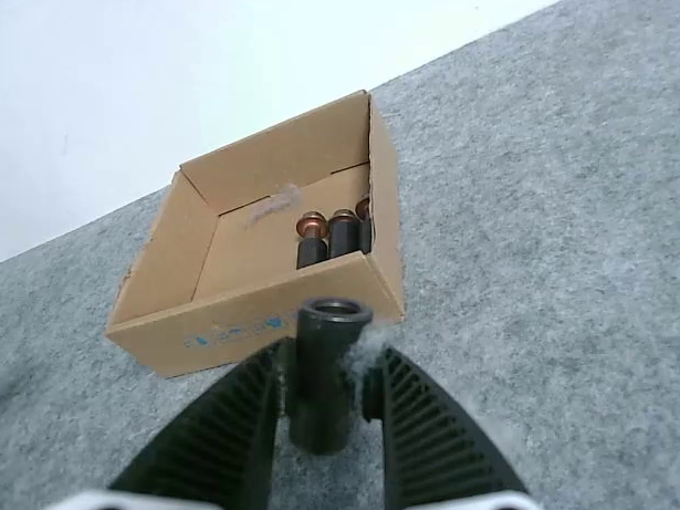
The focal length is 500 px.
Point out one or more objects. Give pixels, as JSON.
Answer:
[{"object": "held sleeve", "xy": [323, 397]}]

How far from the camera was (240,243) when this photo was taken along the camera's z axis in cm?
34.8

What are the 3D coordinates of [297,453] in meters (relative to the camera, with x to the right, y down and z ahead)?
(-0.018, 0.086, 0.217)

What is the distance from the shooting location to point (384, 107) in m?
0.393

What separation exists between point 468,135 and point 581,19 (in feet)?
0.426

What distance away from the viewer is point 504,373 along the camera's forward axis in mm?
196

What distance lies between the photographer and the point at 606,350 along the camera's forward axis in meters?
0.183

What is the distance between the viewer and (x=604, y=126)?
26.2cm

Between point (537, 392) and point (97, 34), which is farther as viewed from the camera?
point (97, 34)

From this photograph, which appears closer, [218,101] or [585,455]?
[585,455]

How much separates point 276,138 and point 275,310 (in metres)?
0.153

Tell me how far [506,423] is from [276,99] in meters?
0.343

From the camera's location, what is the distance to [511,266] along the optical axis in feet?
0.749

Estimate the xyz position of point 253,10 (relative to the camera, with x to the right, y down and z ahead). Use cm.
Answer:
(-6.6, -18.7, 38.7)

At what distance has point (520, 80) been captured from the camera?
32.7cm

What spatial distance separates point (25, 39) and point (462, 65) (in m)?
0.334

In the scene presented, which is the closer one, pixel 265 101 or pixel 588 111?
pixel 588 111

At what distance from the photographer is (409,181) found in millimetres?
307
